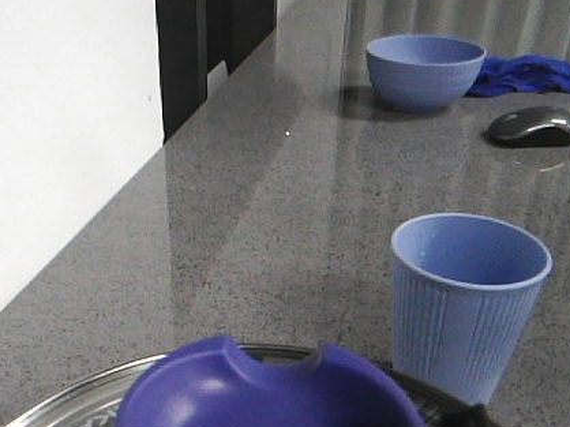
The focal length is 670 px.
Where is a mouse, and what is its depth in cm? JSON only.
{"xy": [542, 124], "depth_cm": 73.9}
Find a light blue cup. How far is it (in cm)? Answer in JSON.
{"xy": [469, 272], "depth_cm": 40.2}
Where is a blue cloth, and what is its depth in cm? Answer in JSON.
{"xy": [527, 72], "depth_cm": 92.3}
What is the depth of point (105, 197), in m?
0.650
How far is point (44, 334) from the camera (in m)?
0.467
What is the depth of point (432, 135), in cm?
79.1
